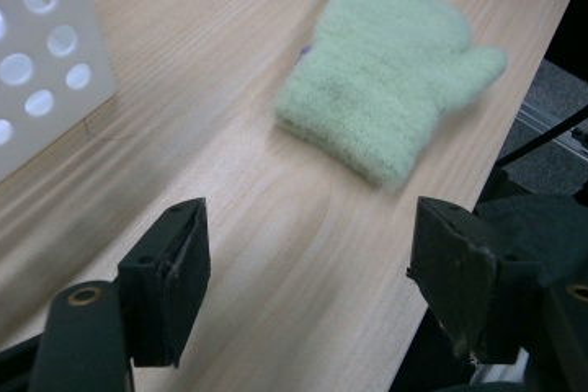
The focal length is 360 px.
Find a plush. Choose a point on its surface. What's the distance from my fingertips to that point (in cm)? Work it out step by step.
Where the fingertips would meet: at (314, 219), depth ≈ 11.4 cm
Plush: at (391, 69), depth ≈ 14.5 cm
Forward = object depth − fingertip depth = 14.5 − 11.4 = 3.1 cm
Right of the fingertips ≈ 3.4 cm
Down from the fingertips ≈ -5.9 cm
Total distance = √(forward² + right² + down²) = √(3.1² + 3.4² + (-5.9)²) = 7.5 cm
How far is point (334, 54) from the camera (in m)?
0.14
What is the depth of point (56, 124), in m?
0.12
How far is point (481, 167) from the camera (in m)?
0.16
